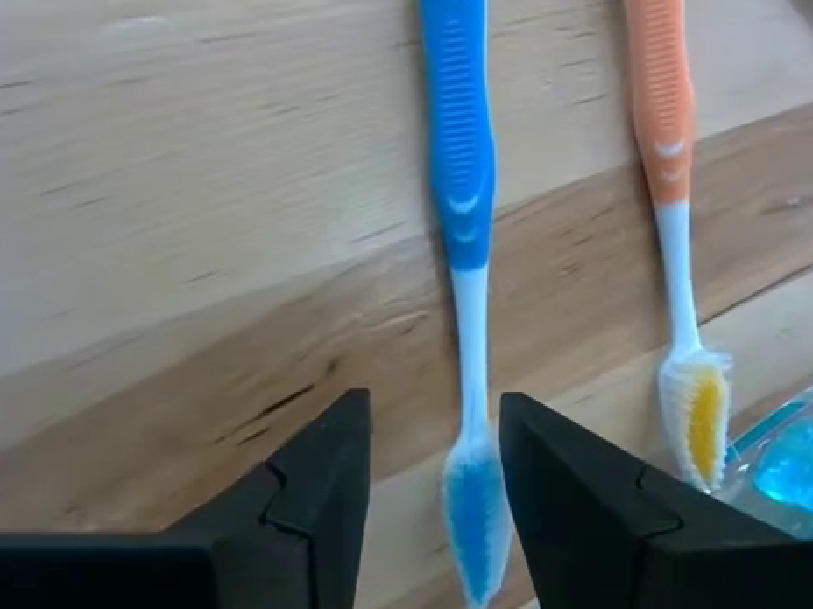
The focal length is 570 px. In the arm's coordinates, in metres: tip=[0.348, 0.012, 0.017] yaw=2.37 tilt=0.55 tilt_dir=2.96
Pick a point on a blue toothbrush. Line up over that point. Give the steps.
Blue toothbrush: at (463, 279)
Spot straight below the gripper: (419, 413)
Gap right in the image ≈ 0.007 m
Gap up in the image ≈ 0.027 m
Image right, in the arm's axes = (cos(yaw), sin(yaw)) = (cos(2.37), sin(2.37)) = (-0.717, 0.697)
Image up, in the arm's axes = (-sin(yaw), cos(yaw)) = (-0.697, -0.717)
Move = gap right · image right + gap up · image up = 0.007 · (-0.717, 0.697) + 0.027 · (-0.697, -0.717) = (-0.024, -0.014) m
Goal = tip + move = (0.348, 0.012) + (-0.024, -0.014) = (0.324, -0.002) m
Length of the move = √((-0.024)² + (-0.014)²) = 0.028 m
Lined up before the move (within 0.02 m)? 0.028 ≥ 0.02, so no
